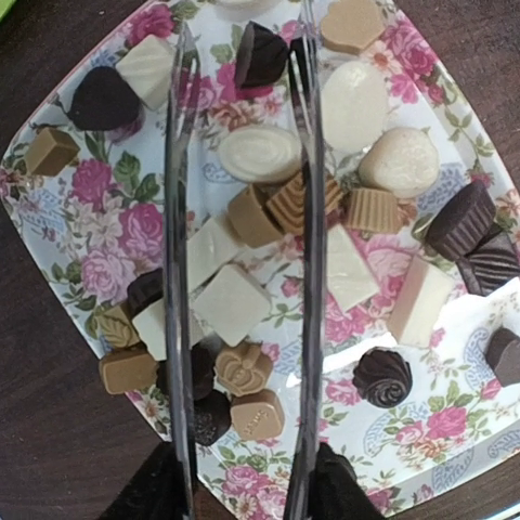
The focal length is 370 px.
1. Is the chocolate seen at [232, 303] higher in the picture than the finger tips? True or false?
True.
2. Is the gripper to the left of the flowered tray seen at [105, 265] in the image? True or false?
False.
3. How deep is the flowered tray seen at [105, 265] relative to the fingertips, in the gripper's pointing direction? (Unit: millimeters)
Something like 105 mm.
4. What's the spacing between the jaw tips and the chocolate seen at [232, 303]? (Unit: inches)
The gap is 2.9 in.
